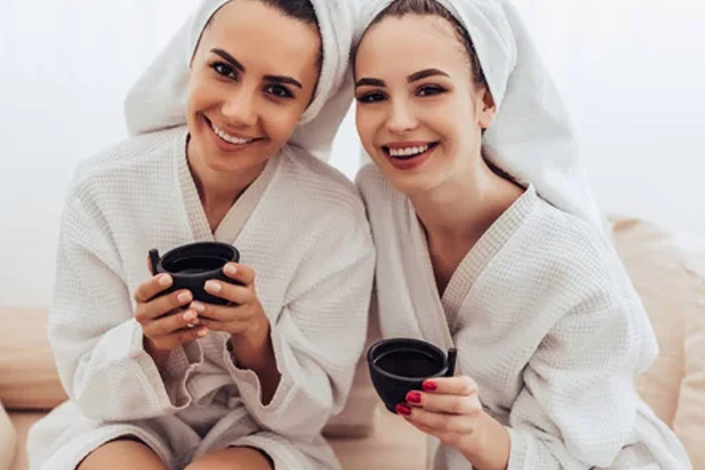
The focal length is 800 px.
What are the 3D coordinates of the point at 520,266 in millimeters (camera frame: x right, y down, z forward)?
(270, 50, 1280)

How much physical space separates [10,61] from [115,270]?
0.83m

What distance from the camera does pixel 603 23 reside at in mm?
1829

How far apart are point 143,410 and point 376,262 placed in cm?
46

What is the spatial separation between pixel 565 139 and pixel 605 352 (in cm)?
36

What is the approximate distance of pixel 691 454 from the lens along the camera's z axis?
4.83ft

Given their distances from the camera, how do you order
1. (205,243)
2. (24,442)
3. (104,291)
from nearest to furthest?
(205,243) → (104,291) → (24,442)

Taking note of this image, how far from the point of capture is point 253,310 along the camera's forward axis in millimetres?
1155

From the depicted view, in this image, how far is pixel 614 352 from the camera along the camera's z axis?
1.26 meters

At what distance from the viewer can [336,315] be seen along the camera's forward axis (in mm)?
1381

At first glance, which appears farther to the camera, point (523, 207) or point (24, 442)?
point (24, 442)

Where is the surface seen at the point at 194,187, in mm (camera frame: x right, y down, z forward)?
(-264, -79, 1339)

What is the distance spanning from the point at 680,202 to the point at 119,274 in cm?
141

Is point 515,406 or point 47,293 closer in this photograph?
point 515,406

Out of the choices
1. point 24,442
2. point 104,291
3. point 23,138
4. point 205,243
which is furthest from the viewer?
point 23,138

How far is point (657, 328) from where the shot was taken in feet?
5.49

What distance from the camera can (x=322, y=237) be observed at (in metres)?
1.36

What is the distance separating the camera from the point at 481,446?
3.93ft

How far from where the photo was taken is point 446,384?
1.04m

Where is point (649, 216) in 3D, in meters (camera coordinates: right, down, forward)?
(0.77, -0.05, 2.05)

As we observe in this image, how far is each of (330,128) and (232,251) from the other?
1.26ft

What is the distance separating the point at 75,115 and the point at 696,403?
1531 mm

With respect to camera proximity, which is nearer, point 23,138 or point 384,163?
point 384,163
